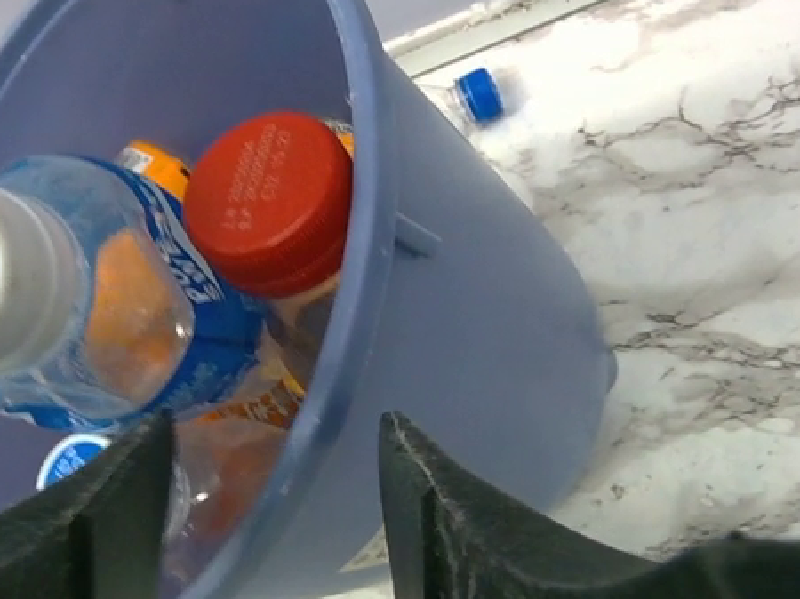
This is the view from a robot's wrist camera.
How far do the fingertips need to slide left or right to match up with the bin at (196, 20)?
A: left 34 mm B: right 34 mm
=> A
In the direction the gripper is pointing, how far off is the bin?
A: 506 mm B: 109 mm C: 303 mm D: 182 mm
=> D
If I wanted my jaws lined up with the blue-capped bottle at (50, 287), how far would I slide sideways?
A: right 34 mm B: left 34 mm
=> B
